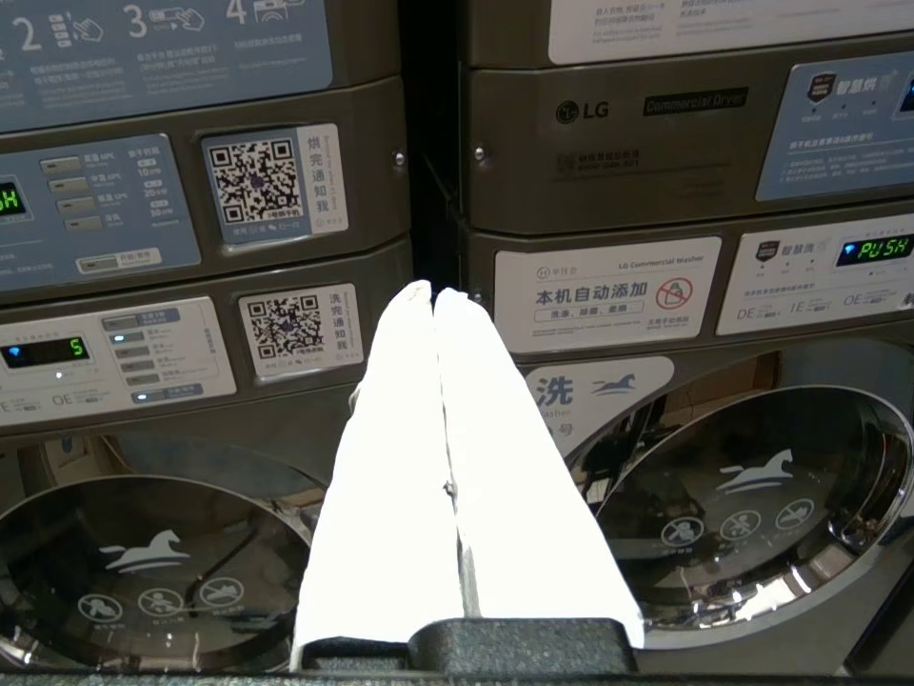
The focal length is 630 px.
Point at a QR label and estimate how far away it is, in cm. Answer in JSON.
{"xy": [301, 322], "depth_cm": 56.0}
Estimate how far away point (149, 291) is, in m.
0.514
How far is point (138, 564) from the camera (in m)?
0.738
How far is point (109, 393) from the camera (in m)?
0.566
